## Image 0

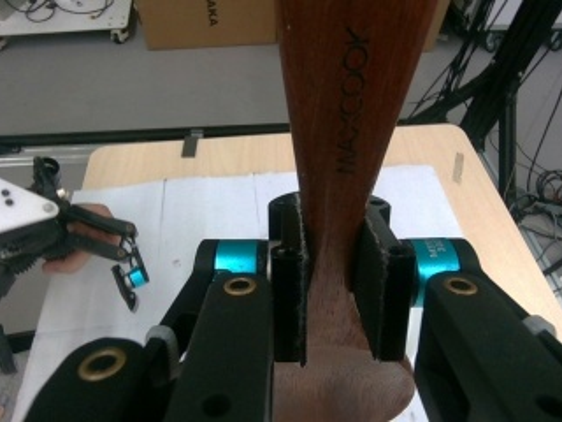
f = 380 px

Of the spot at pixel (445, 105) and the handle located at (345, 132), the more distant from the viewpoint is the spot at pixel (445, 105).
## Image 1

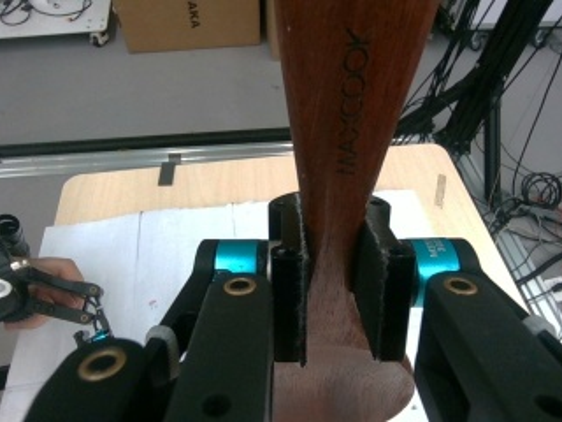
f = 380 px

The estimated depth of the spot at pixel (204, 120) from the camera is 157.2 cm.
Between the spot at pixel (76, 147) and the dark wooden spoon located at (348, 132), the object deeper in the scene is the spot at pixel (76, 147).
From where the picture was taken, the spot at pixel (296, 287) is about 8.0 cm away.
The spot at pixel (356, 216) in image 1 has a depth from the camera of 8.6 cm.
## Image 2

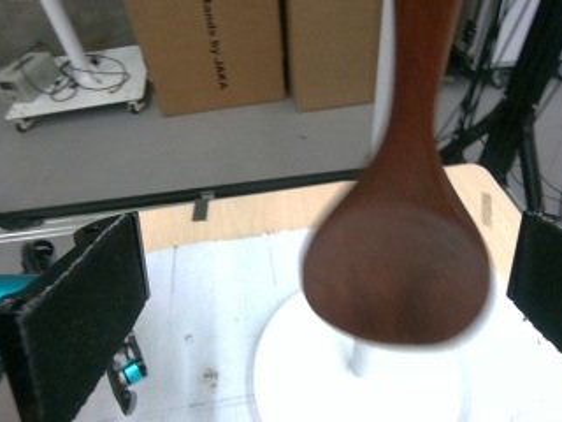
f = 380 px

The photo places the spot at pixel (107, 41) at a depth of 254.0 cm.
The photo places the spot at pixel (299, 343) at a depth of 39.3 cm.
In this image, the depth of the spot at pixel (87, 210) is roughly 147.7 cm.
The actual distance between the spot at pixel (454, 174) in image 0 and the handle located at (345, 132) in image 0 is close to 56.2 cm.
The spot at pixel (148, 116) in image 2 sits 198.3 cm from the camera.
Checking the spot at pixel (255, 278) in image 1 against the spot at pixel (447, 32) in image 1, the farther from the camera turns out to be the spot at pixel (447, 32) in image 1.
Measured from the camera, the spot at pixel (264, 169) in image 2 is 161.2 cm away.
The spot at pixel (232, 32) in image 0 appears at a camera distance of 185.7 cm.
